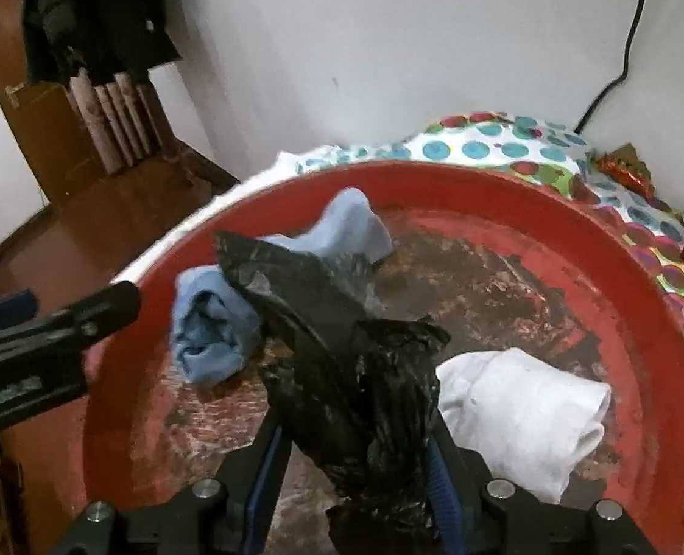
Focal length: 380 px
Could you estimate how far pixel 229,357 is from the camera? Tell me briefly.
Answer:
Pixel 229,357 lies at roughly 18.3 cm from the camera.
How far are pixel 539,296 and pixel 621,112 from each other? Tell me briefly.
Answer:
Pixel 539,296 and pixel 621,112 sit about 24.0 cm from each other.
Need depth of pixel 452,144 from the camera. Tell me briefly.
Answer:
Looking through the camera, pixel 452,144 is about 31.4 cm away.
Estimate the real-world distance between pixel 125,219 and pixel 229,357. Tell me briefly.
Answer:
From pixel 125,219 to pixel 229,357 it is 191.1 cm.
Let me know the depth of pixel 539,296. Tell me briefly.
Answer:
Pixel 539,296 lies at roughly 20.6 cm from the camera.
